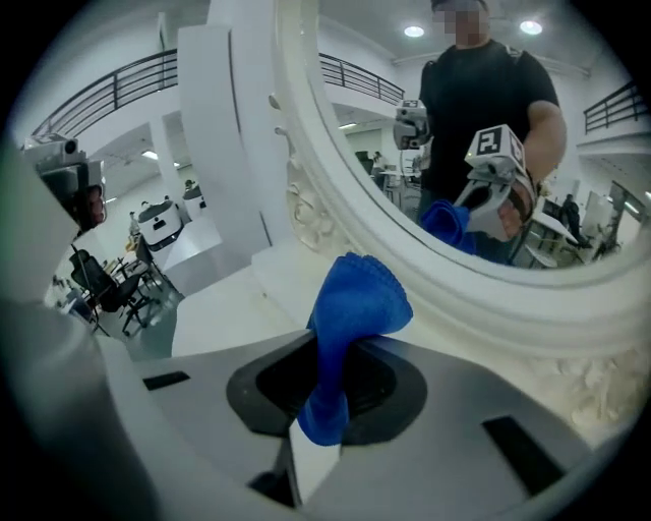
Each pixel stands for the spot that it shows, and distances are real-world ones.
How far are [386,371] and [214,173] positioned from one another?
87.3 cm

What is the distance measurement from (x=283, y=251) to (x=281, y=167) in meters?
0.24

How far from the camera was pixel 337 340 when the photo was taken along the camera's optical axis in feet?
0.29

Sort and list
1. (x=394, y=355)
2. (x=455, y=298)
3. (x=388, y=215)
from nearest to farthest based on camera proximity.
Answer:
(x=394, y=355) < (x=455, y=298) < (x=388, y=215)

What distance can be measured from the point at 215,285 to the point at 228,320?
17.4cm

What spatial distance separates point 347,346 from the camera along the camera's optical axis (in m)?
0.09

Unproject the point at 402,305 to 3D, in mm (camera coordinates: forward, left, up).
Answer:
(101, -53, -34)

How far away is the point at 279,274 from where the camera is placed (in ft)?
1.01

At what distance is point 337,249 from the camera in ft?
0.89

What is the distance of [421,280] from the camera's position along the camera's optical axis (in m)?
0.14

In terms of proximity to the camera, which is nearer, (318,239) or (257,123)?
(318,239)

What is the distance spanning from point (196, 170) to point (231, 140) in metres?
0.21

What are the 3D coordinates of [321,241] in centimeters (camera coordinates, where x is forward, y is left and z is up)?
(29.5, 1.3, 3.1)

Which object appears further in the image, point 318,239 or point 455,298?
point 318,239

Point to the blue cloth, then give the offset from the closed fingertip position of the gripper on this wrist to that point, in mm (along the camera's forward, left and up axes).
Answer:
(350,316), offset (-13, -21, 15)

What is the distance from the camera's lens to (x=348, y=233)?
20.6 cm

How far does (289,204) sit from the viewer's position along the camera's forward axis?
332 millimetres

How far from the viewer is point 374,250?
0.590 feet
